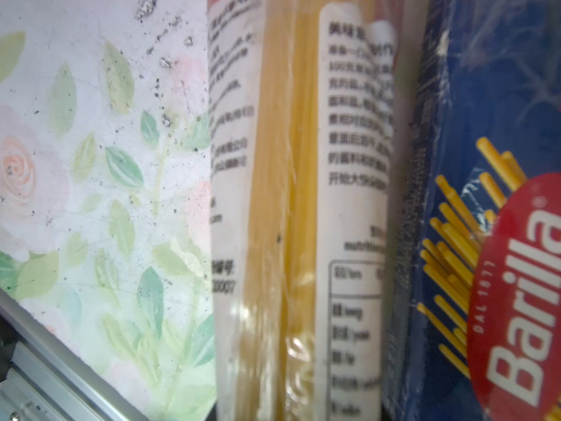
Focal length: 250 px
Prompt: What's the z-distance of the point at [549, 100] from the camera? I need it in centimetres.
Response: 7.6 centimetres

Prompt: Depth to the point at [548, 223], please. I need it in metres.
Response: 0.076 metres

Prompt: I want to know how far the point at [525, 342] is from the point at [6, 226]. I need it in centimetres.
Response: 34.1 centimetres

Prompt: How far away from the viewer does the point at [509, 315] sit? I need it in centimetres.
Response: 8.1 centimetres

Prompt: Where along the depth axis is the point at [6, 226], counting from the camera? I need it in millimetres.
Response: 225 millimetres

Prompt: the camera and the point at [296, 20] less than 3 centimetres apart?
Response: Nope

